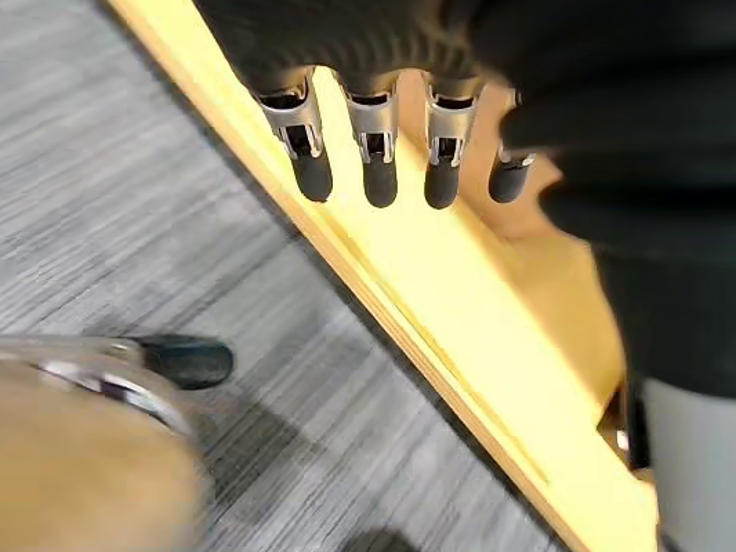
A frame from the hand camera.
Measured point to point, the surface at 112,242 and the surface at 40,249 are 2.7 inches apart.
Measured point to point, the surface at 430,461 and the surface at 682,26 are 25.4 inches apart.
Between the surface at 682,26 and the surface at 42,86, the lens is nearest to the surface at 682,26.
